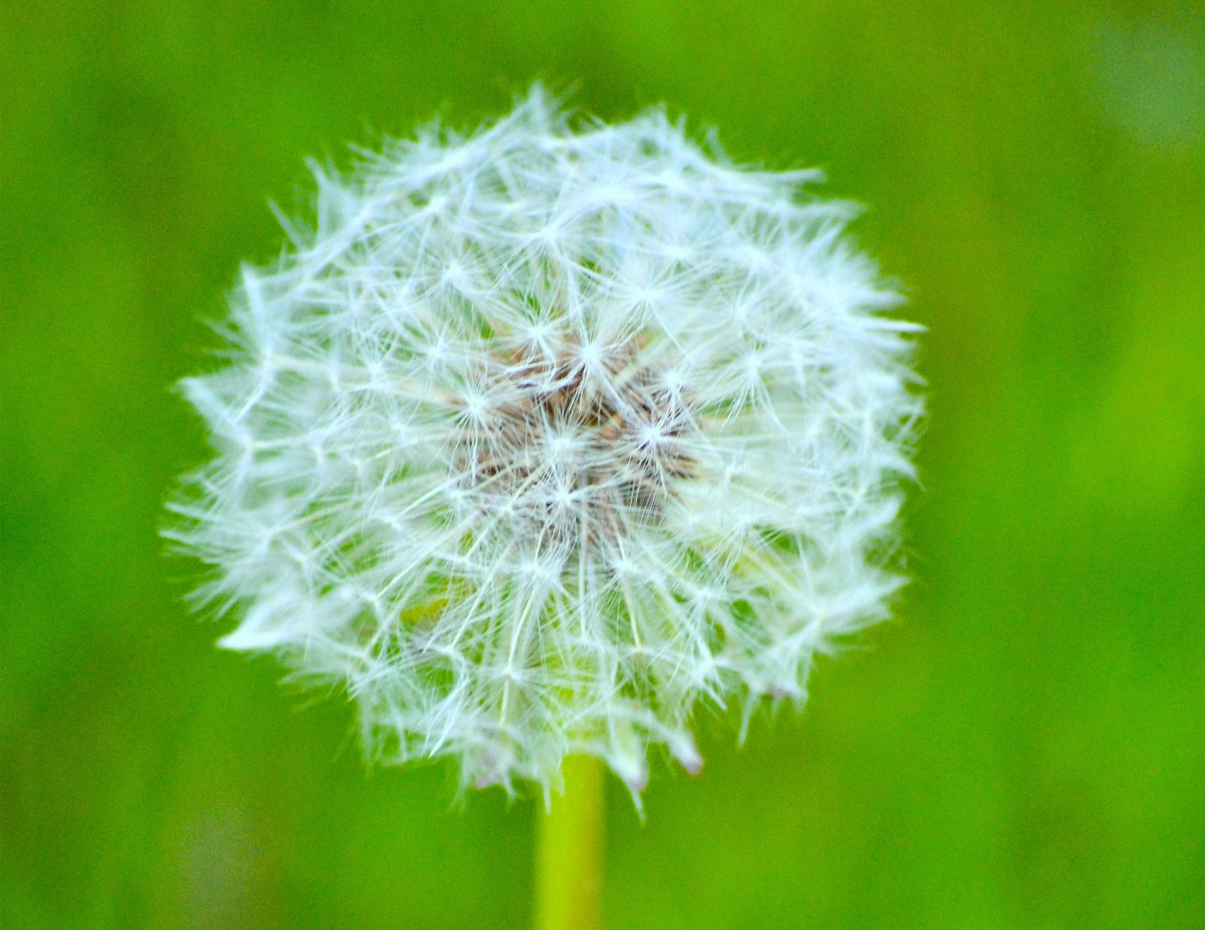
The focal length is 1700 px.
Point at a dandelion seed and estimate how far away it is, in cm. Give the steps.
Location: (556, 444)
Opposite edges: (176, 534), (905, 359)
Size in the image = √((905 - 176)² + (534 - 359)²) = 750 px
True size ≈ 4.4 cm
Depth = focal length × true size / size in the image = 1700 × 4.4 / 750 = 10.0 cm
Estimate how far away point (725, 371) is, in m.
0.10
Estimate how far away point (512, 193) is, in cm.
10.2
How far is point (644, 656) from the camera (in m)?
0.10
